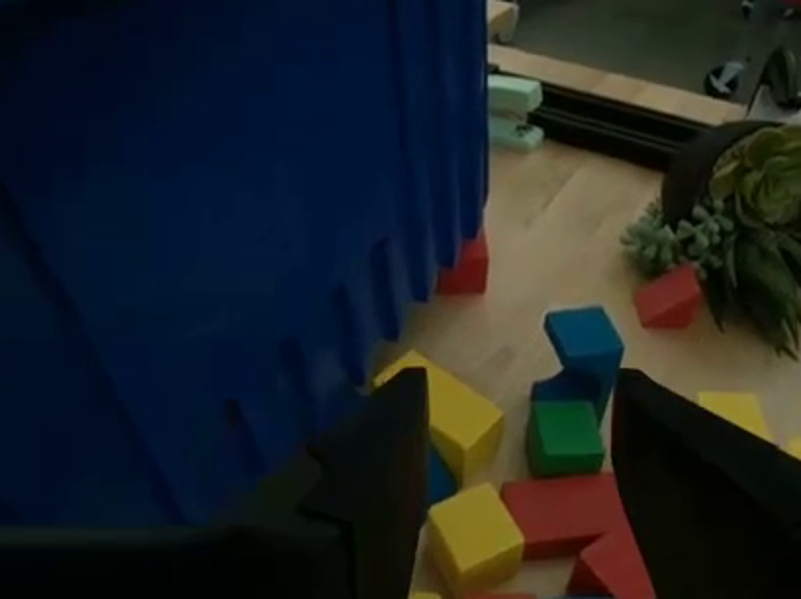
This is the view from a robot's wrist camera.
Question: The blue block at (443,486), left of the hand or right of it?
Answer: left

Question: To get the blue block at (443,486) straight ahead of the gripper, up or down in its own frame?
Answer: down

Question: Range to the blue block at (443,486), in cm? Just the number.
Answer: 29.3

